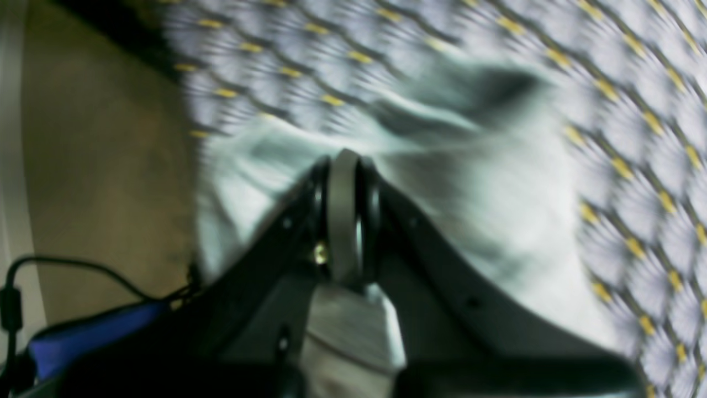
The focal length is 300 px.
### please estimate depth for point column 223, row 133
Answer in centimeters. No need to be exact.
That's 16 centimeters.

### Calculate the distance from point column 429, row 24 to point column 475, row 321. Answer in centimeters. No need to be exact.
Best guess: 15 centimeters.

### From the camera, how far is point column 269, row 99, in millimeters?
It's about 157 millimeters away.

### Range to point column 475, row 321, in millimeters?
Approximately 53 millimeters.

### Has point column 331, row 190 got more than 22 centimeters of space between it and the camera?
no

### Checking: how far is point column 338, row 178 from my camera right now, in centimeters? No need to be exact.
It's about 9 centimeters away.

